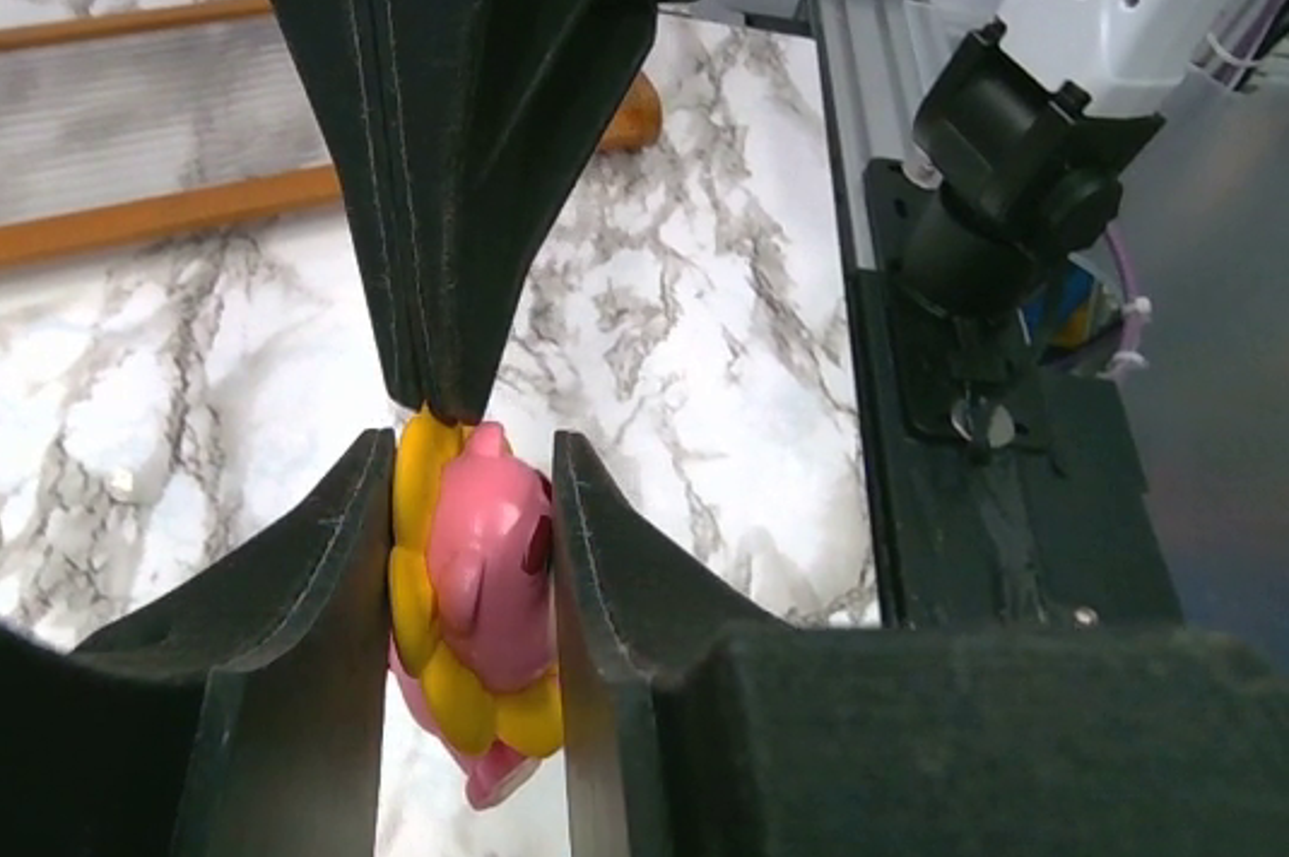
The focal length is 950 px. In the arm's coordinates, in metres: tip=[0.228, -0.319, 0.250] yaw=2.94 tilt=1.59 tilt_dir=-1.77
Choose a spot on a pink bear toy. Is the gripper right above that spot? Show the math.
Pink bear toy: pixel (495, 525)
Where the gripper would land: (484, 452)
Offset right in the image ≈ 0.002 m
Offset up in the image ≈ -0.018 m
Image right, in the arm's axes = (cos(yaw), sin(yaw)) = (cos(2.94), sin(2.94)) = (-0.980, 0.200)
Image up, in the arm's axes = (-sin(yaw), cos(yaw)) = (-0.200, -0.980)
Move = offset right × image right + offset up × image up = 0.002 × (-0.980, 0.200) + (-0.018) × (-0.200, -0.980) = (0.002, 0.018) m
New position = tip + move = (0.228, -0.319) + (0.002, 0.018) = (0.230, -0.301) m
Length of the move = √(0.002² + 0.018²) = 0.018 m
Lined up (within 0.02 m)? 0.018 < 0.02, so yes
